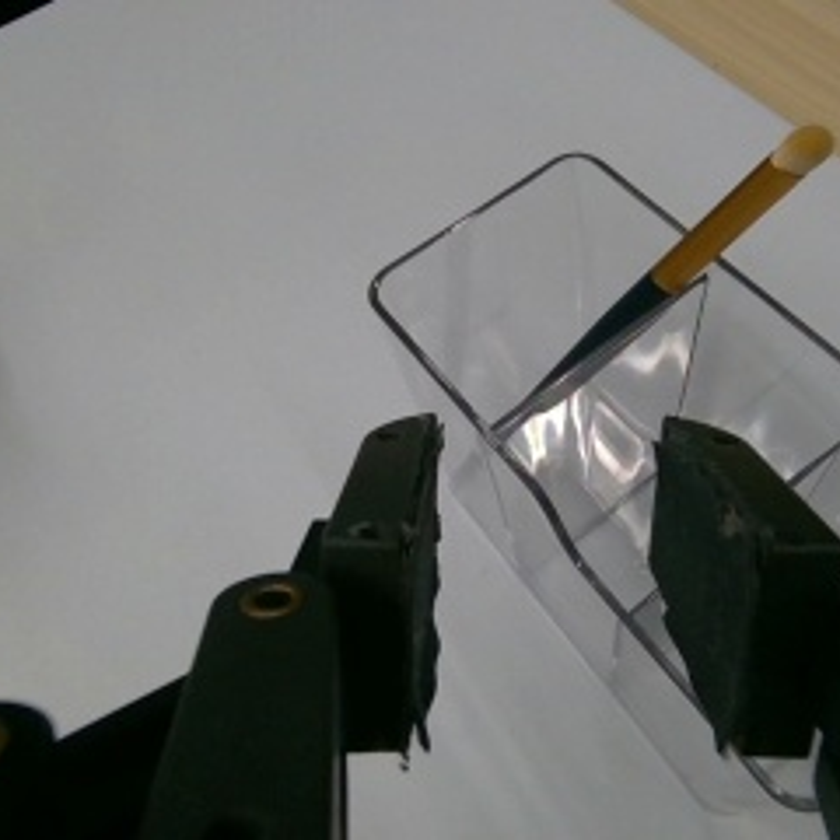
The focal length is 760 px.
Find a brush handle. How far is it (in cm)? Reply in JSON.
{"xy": [803, 148], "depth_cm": 12.7}
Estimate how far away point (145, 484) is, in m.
0.265
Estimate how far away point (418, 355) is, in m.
0.152
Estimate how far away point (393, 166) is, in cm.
32.0
